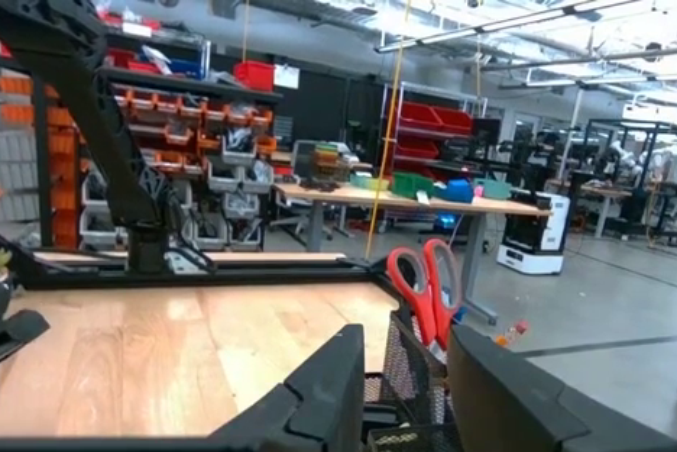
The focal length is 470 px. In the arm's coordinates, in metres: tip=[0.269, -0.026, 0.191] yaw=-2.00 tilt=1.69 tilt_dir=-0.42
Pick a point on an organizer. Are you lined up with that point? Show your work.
Organizer: pixel (418, 413)
Going straight down, the gripper lands: below the image
Gap right in the image ~ 0.055 m
Gap up in the image ~ 0.246 m
Image right, in the arm's axes = (cos(yaw), sin(yaw)) = (cos(-2.00), sin(-2.00)) = (-0.416, -0.909)
Image up, in the arm's axes = (-sin(yaw), cos(yaw)) = (0.909, -0.416)
Move = gap right * image right + gap up * image up = 0.055 * (-0.416, -0.909) + 0.246 * (0.909, -0.416) = (0.201, -0.152) m
Target = tip + move = (0.269, -0.026) + (0.201, -0.152) = (0.470, -0.178) m
Distance to move = sqrt(0.201**2 + (-0.152)**2) = 0.252 m
Lined up (within 0.02 m)? 0.252 >= 0.02, so no
